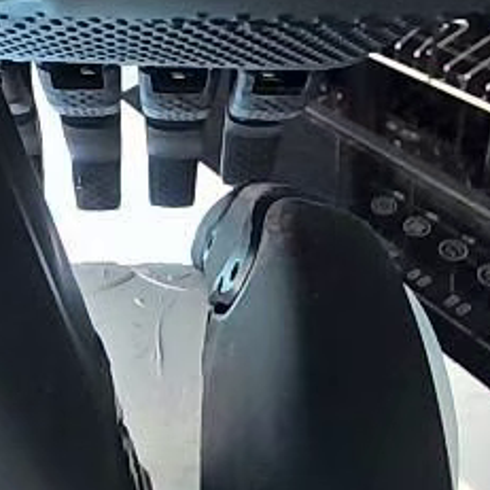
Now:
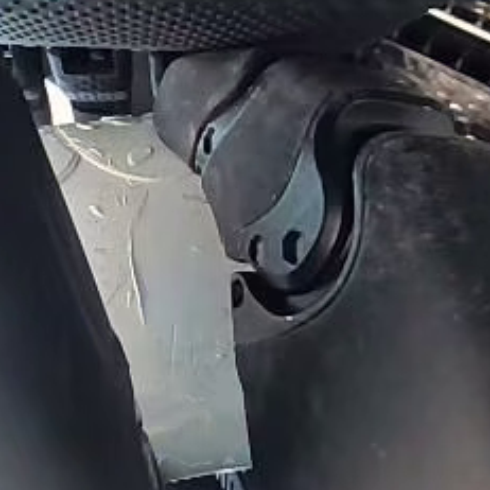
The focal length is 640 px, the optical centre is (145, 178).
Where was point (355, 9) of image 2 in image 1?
on the gripper
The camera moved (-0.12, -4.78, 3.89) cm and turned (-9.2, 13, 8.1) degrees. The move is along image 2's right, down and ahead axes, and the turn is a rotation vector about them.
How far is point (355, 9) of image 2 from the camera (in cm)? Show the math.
Match in image 1: it moves with the camera, so can't triangulate
Estimated depth ≈ 6.7 cm
